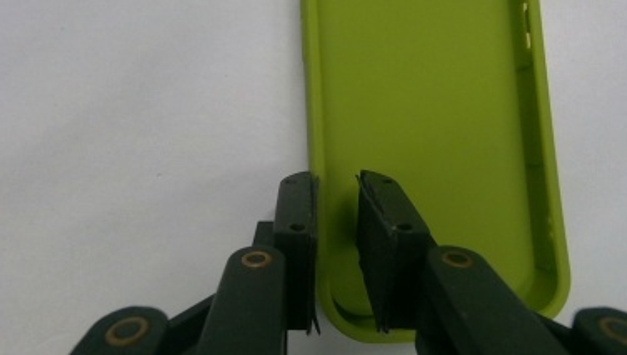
What distance separates point [142, 299] from the camera? (in centimetres) Just the number. 11.0
Of point [587, 42] and point [431, 297], which sits deeper in the scene? point [587, 42]
What's the depth of point [124, 299] in this frame? (in centimetres) Just the number. 10.9
Along the viewing direction, how far away is point [549, 289]? (in centimetres) Just the number. 10.7
Point [406, 120] is how far from the camera? (in centimetres) Just the number. 12.4
